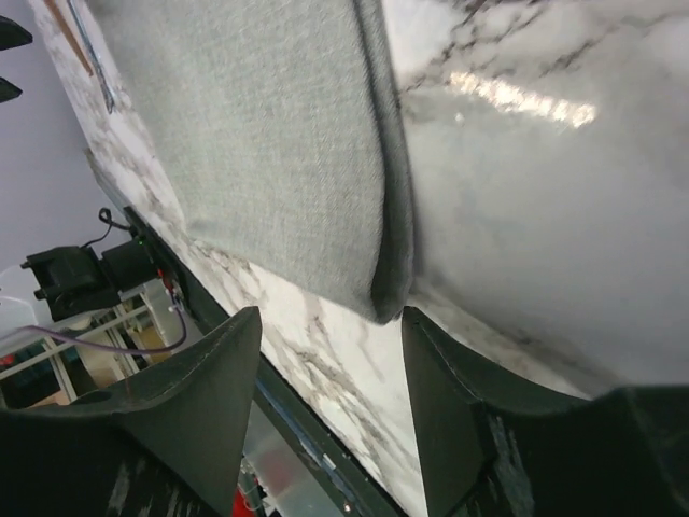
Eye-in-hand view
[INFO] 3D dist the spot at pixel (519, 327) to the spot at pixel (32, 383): 305.6 cm
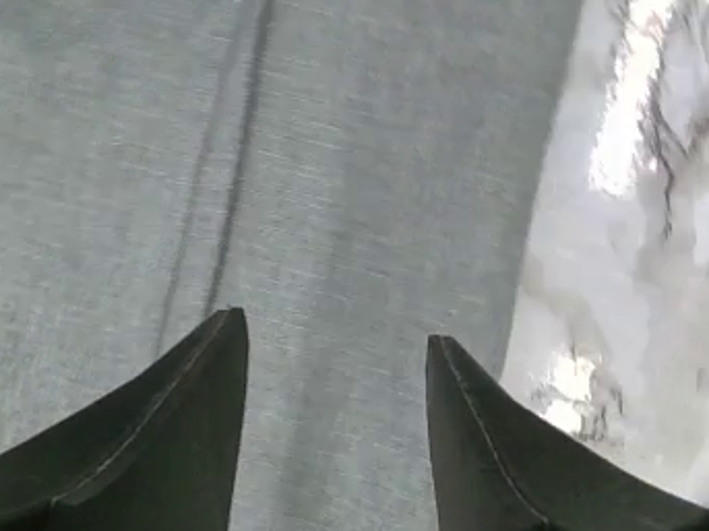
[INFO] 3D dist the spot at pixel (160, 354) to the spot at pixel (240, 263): 3.6 cm
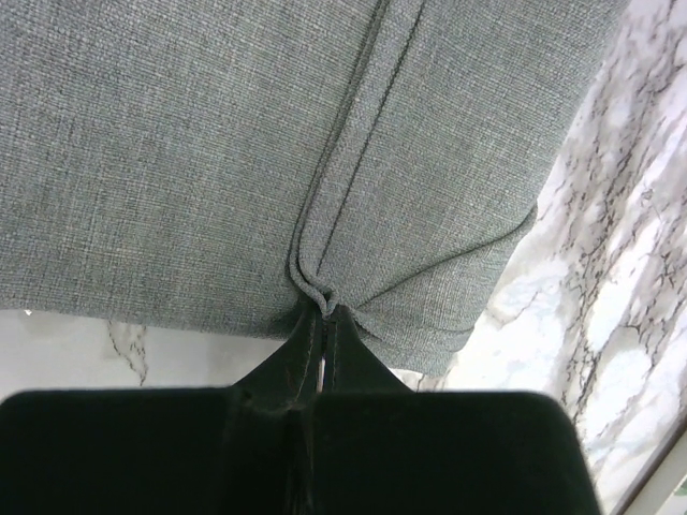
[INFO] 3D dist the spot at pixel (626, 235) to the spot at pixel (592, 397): 10.1 cm
